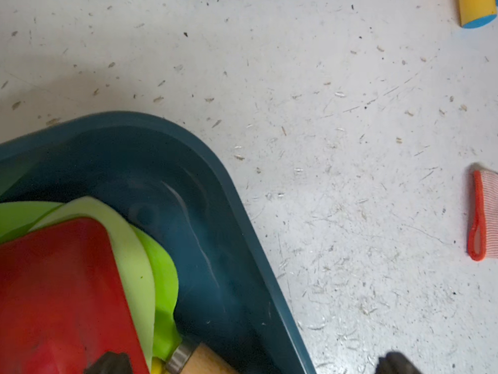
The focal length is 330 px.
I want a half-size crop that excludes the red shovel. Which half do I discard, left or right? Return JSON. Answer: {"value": "left"}
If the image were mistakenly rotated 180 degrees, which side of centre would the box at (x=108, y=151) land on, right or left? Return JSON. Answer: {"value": "right"}
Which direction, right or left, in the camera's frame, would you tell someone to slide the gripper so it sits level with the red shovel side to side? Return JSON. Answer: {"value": "left"}
